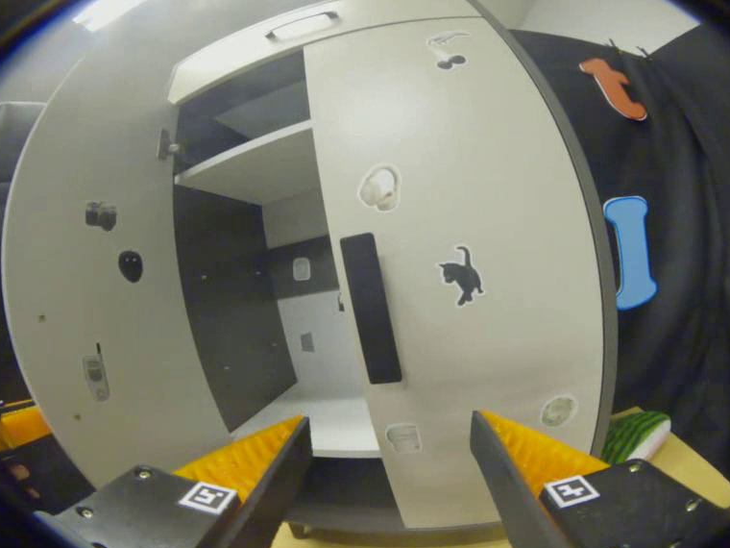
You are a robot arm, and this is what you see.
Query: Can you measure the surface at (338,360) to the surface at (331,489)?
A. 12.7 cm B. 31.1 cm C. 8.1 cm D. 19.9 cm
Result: B
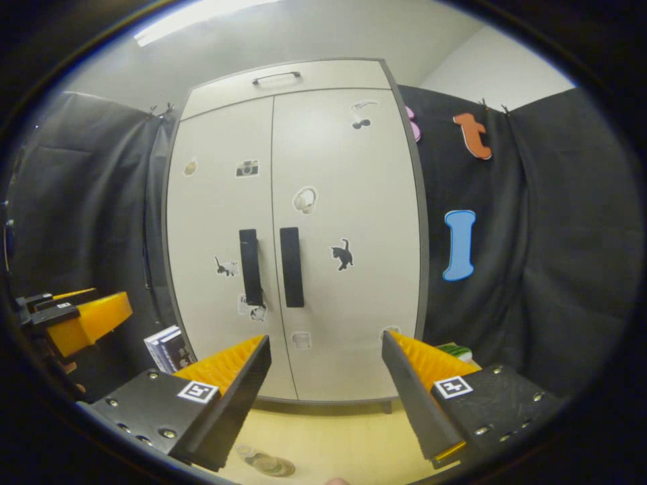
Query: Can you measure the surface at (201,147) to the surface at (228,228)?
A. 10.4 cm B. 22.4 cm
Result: B
